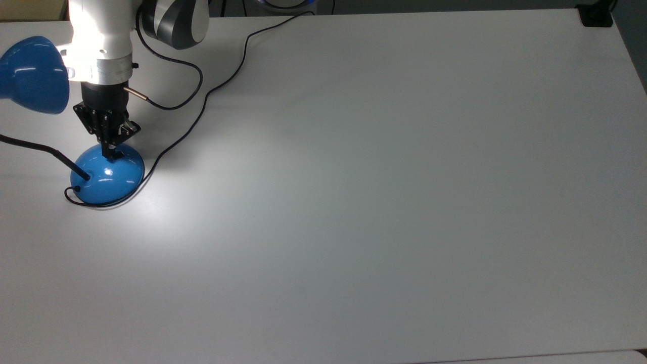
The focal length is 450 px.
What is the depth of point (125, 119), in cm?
79.8
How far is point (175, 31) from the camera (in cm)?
71.6
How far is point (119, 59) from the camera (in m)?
0.706
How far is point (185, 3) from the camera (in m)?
0.704
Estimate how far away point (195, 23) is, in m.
0.726
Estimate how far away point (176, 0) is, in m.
0.705
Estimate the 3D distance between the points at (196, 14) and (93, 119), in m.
0.272
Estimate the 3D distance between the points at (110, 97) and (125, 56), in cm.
7.8
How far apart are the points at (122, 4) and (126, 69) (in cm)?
10.8
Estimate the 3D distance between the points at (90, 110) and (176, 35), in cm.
21.6
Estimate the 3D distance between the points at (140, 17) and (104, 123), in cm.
19.9
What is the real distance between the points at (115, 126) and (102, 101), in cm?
6.5
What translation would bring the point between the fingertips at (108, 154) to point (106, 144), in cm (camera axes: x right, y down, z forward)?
1.0, -1.7, -3.2
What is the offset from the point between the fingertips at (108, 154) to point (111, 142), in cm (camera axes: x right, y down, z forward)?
2.2, -2.0, -3.4
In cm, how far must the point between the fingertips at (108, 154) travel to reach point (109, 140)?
5.3
